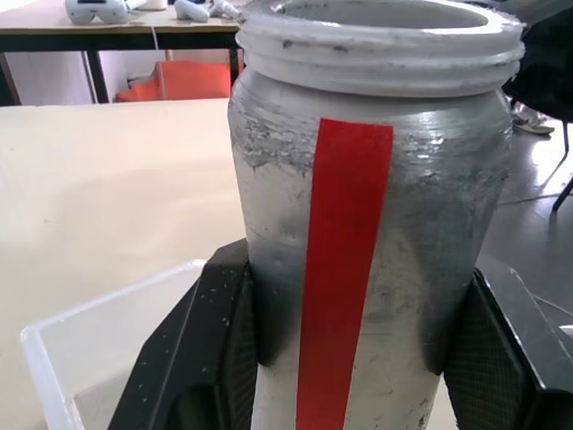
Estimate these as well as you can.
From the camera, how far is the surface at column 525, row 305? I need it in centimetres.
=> roughly 6.6 cm
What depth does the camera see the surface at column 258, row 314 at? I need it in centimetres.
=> roughly 8.2 cm
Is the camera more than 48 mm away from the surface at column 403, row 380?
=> yes
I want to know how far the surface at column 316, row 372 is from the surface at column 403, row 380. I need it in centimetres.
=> roughly 1.6 cm
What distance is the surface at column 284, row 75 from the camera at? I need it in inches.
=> roughly 2.4 in
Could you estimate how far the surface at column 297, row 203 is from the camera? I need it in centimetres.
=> roughly 6.3 cm
